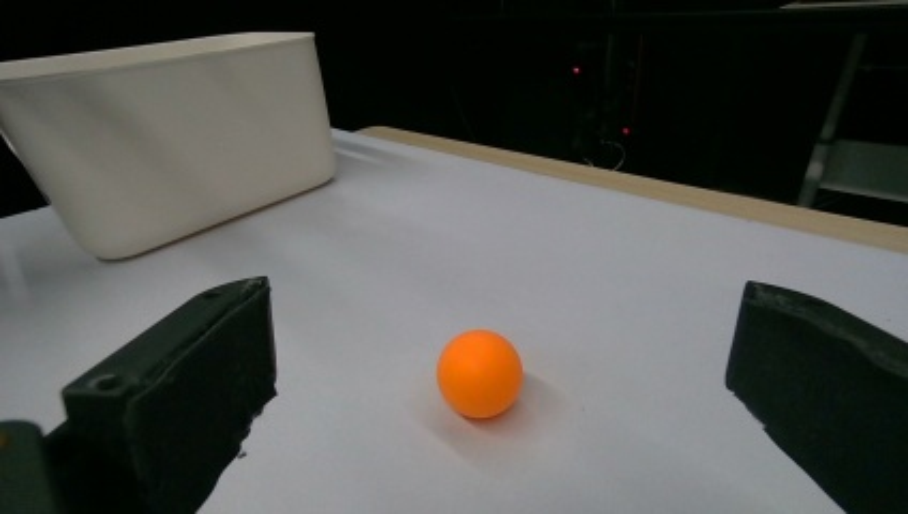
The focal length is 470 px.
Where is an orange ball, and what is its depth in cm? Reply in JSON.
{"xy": [480, 369], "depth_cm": 20.1}
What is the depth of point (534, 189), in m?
0.447
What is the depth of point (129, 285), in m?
0.357
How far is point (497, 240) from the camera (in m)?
0.367
